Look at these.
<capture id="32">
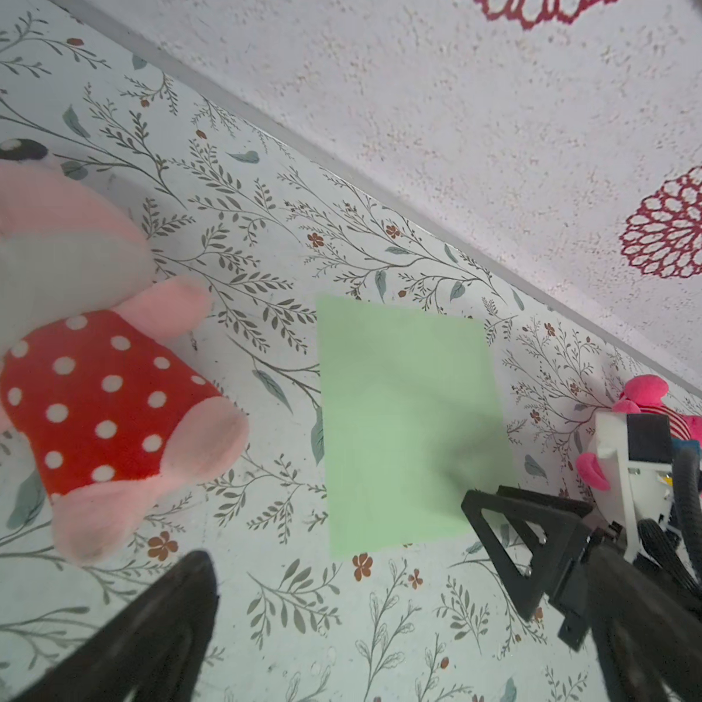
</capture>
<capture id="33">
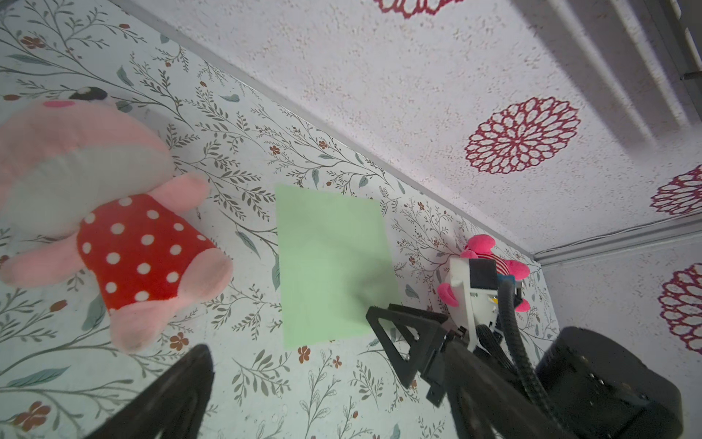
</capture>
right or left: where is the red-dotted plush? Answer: Left.
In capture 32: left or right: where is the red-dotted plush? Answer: Left.
